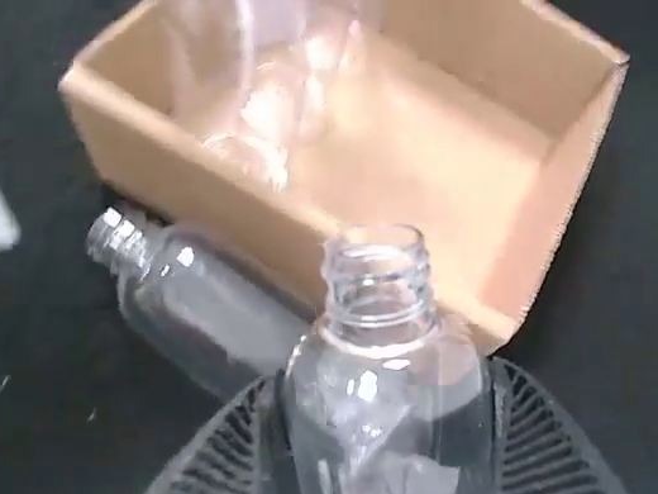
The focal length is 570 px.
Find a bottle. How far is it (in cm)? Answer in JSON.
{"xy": [390, 404], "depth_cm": 10.2}
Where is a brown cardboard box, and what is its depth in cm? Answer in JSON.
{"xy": [471, 145], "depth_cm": 26.1}
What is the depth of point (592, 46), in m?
0.240
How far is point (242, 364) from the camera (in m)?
0.172
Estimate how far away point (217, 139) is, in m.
0.223
